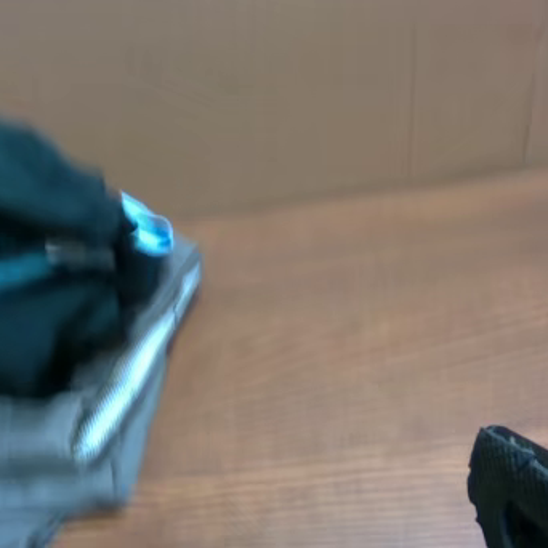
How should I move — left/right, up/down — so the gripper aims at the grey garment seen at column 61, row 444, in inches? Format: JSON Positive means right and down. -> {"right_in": -3.4, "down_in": 5.2}
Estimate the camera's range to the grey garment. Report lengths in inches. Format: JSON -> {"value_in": 10.7}
